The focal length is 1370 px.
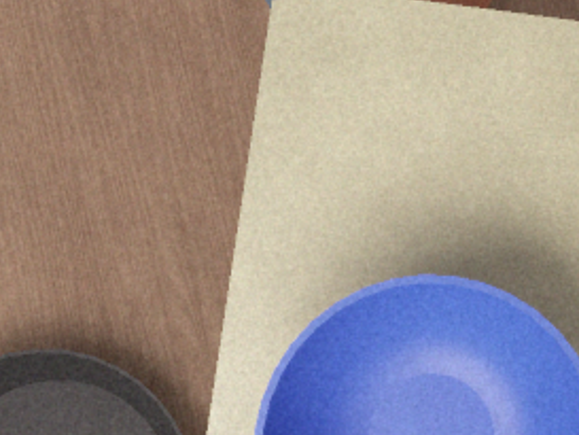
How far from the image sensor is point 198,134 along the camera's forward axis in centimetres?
113.9

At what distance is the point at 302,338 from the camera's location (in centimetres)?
50.9

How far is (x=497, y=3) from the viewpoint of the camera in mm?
1116

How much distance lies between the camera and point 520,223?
554mm
